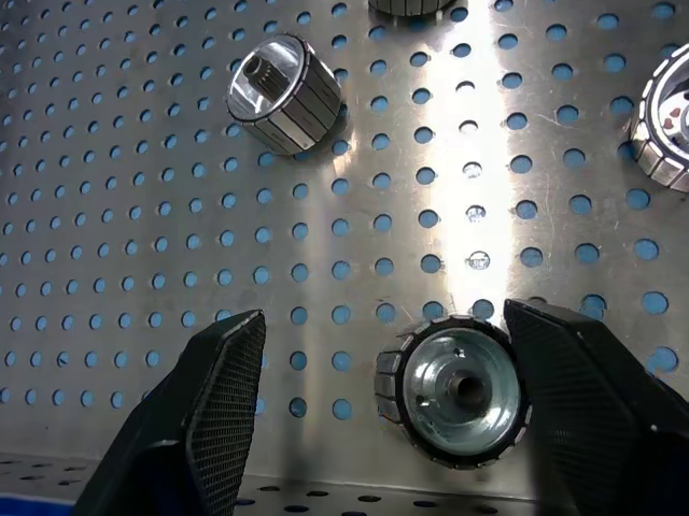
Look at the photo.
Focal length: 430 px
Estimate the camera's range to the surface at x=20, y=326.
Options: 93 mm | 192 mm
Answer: 192 mm
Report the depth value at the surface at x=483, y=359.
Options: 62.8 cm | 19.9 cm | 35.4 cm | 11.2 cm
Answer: 11.2 cm
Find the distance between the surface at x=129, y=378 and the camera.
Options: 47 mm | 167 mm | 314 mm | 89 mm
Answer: 167 mm
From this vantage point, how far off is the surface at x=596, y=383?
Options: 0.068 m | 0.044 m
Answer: 0.068 m
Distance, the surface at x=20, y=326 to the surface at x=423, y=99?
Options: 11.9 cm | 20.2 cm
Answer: 20.2 cm
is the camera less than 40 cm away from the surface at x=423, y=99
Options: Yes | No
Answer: Yes
